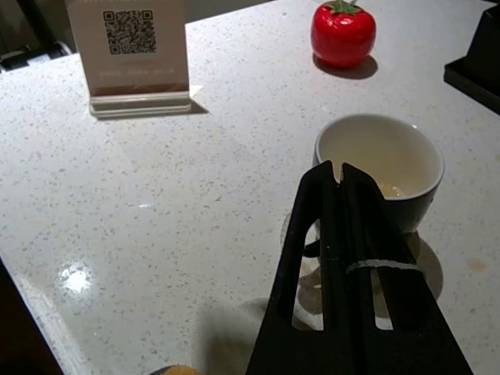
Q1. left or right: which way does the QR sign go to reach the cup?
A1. Right.

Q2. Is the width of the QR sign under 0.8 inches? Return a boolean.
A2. False

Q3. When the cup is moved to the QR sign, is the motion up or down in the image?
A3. Up.

